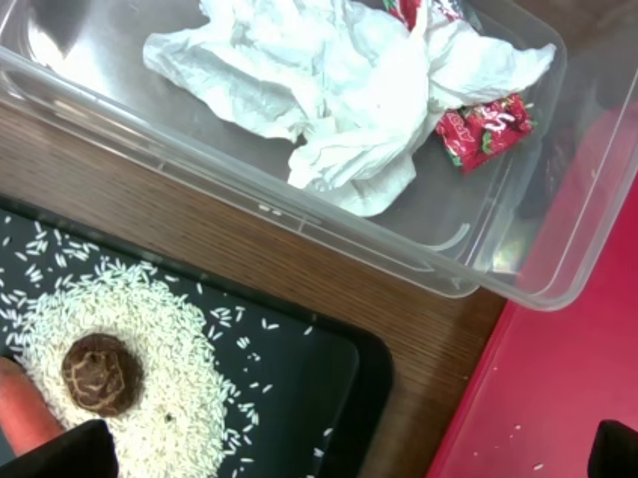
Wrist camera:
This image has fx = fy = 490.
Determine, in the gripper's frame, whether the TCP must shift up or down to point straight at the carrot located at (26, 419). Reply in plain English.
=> For pointing at the carrot located at (26, 419), the required vertical shift in the gripper frame is down.
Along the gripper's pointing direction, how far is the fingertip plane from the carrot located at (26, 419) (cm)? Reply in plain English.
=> Measured along the approach axis, the fingertips are short of the carrot located at (26, 419) by 11.6 cm.
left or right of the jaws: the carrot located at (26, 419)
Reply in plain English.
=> In the photo, the carrot located at (26, 419) is found to the left of the gripper.
